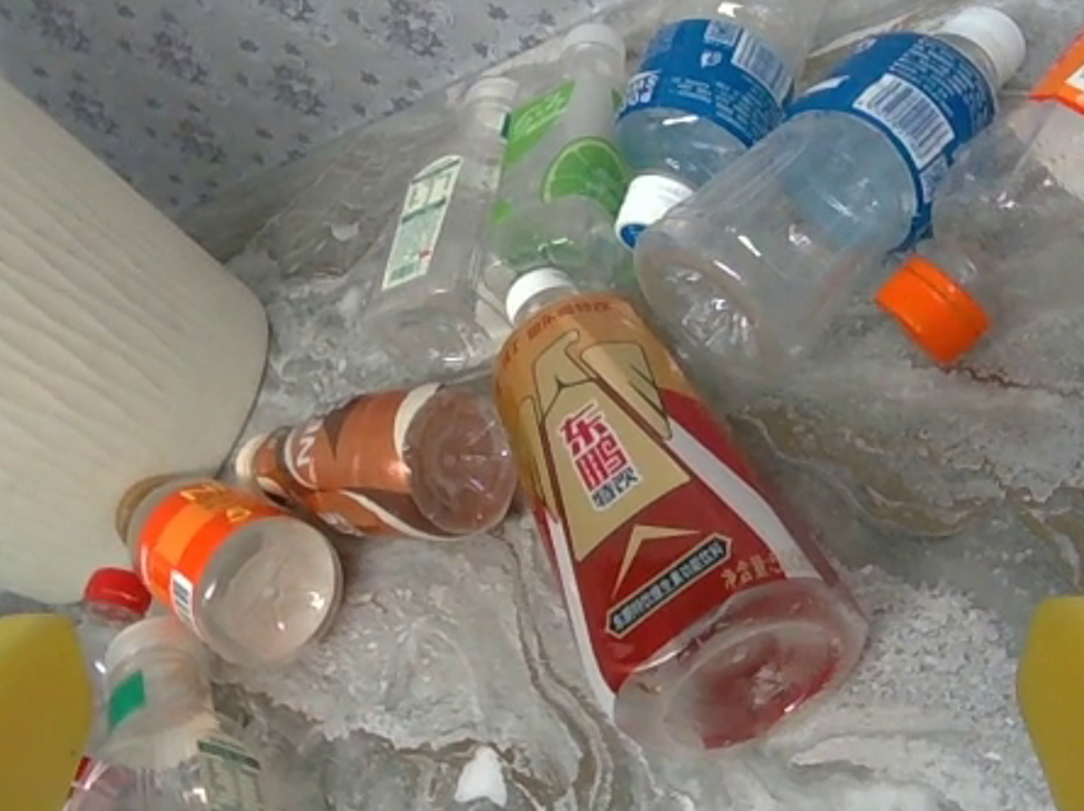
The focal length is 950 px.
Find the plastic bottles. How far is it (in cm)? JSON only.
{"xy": [858, 147], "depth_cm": 28.9}
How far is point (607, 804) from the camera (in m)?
0.282
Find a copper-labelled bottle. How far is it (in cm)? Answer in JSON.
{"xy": [383, 451], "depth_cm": 33.7}
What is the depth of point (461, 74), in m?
0.655
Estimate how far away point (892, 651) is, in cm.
26.0
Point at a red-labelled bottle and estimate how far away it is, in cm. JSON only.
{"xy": [651, 537], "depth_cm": 24.8}
